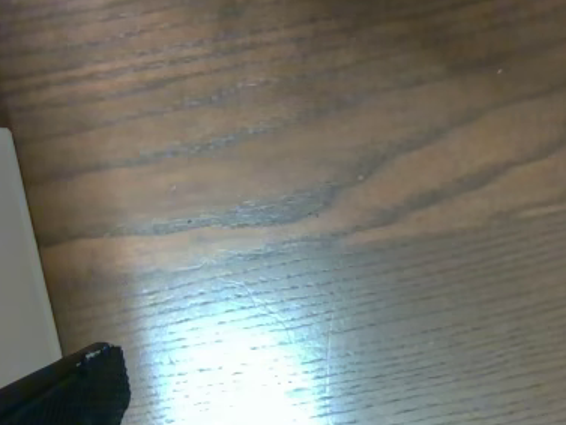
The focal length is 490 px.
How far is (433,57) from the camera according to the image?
18.7cm

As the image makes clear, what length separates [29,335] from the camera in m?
0.208

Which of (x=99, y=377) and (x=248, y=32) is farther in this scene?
(x=248, y=32)

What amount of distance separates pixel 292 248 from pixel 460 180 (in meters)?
0.076

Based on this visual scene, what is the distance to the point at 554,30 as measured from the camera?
179 millimetres

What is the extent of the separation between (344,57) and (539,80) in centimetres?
7.9

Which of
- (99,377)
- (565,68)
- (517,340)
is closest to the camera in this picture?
(99,377)

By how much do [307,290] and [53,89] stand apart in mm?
130

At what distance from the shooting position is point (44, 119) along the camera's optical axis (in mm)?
209

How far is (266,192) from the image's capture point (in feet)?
0.670

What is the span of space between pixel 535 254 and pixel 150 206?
16.3 centimetres

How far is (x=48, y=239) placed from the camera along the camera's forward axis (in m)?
0.218

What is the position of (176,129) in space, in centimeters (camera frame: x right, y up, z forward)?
(-4.2, 3.3, 20.4)

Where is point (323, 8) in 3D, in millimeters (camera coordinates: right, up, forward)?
(16, 80, 189)

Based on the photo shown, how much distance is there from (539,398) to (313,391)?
10.3 centimetres

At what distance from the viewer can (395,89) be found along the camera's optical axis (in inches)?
7.51

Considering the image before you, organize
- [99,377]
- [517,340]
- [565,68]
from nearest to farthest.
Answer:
1. [99,377]
2. [565,68]
3. [517,340]

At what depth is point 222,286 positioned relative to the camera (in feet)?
0.700

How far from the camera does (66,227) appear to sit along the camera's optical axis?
217 mm

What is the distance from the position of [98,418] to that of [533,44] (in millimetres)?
190

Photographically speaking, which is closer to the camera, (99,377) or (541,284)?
(99,377)

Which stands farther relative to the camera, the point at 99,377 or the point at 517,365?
the point at 517,365

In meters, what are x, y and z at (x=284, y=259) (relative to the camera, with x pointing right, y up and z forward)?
(0.001, -0.020, 0.208)
